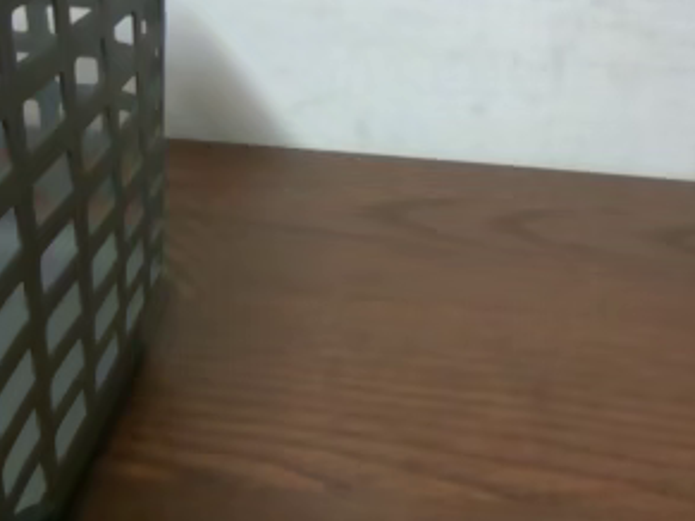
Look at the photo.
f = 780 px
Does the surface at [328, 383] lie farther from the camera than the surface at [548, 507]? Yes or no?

Yes

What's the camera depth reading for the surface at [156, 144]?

About 35.2cm

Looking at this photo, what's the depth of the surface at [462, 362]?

About 39.5cm

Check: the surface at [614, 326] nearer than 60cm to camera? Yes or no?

Yes

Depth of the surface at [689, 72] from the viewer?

About 55.9cm

